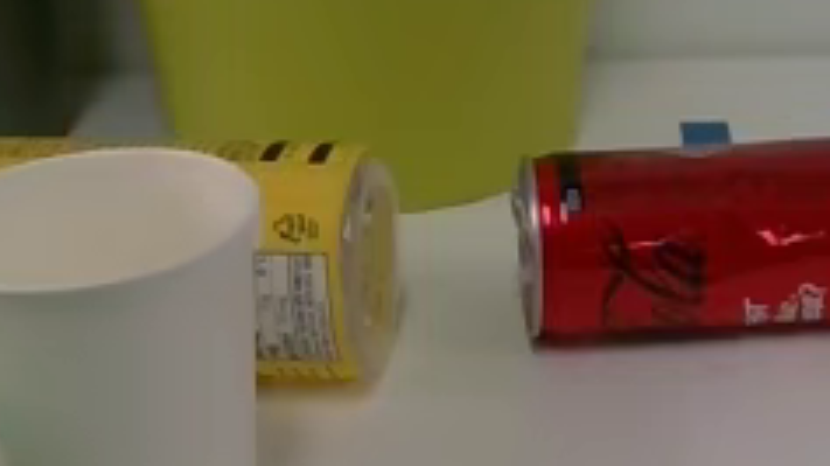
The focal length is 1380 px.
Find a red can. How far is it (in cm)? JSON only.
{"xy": [751, 233], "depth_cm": 37.1}
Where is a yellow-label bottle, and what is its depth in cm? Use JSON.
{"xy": [330, 233], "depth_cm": 34.6}
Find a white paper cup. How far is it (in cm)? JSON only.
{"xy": [113, 341], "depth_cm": 26.5}
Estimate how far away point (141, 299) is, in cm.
26.2
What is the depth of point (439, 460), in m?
0.351
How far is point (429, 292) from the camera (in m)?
0.432
